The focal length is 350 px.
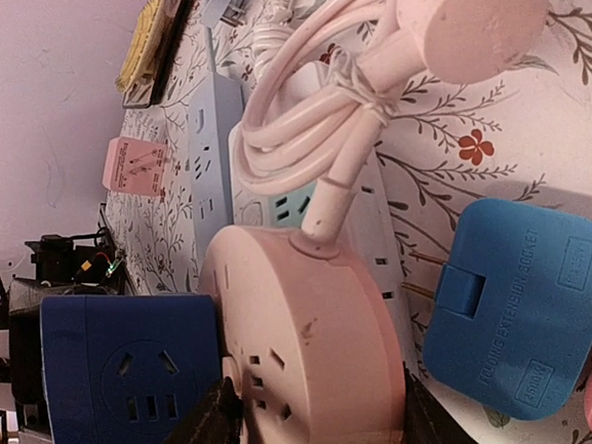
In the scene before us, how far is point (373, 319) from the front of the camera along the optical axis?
8.0cm

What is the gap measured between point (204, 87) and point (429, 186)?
7.33 inches

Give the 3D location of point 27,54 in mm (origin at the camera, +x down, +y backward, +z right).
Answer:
(-320, -489, -529)

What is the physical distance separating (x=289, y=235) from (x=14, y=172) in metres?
0.744

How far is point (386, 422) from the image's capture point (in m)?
0.073

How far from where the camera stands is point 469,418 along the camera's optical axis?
0.106 meters

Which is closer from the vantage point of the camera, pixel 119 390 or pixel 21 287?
pixel 119 390

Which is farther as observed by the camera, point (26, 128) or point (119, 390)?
point (26, 128)

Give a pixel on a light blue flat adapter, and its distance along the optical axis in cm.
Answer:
(518, 310), 8.7 cm

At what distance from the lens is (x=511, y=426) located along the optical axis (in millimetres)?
93

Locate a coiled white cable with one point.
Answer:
(318, 105)

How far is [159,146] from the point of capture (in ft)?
1.199

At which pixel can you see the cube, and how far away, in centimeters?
(124, 364), 9.6 centimeters

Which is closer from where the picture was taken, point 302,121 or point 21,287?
point 302,121

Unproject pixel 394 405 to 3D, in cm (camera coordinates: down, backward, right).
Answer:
(4.4, -7.4, 2.3)

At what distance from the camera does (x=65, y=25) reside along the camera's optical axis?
1.689 ft

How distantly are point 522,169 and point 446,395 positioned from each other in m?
0.089

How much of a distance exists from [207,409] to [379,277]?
75 millimetres

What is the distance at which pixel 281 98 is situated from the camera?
155 millimetres

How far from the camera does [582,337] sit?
71 mm
